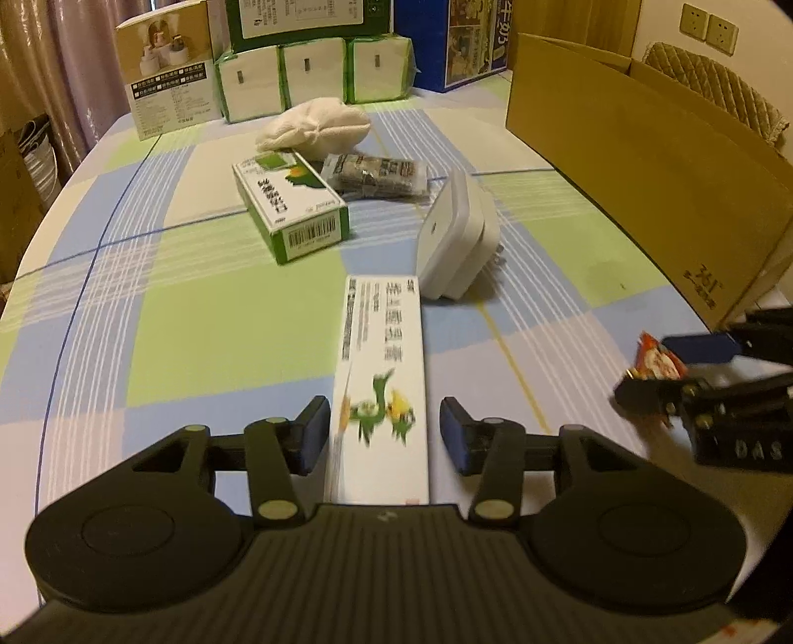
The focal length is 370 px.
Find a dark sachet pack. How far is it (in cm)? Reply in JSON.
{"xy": [377, 176], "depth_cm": 27.9}
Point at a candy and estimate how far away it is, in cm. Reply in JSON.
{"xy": [656, 358], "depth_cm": 16.7}
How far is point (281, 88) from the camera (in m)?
0.39
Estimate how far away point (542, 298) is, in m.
0.22
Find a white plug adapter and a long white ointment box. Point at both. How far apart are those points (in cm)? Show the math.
White plug adapter: at (453, 238), depth ≈ 17.8 cm
Long white ointment box: at (382, 356), depth ≈ 16.1 cm
Difference in the image plane ≈ 6.6 cm
Depth difference = 17.8 - 16.1 = 1.7 cm
Straight-line distance = √(difference in the image plane² + depth difference²) = √(6.6² + 1.7²) = 6.8 cm
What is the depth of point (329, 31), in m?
0.35
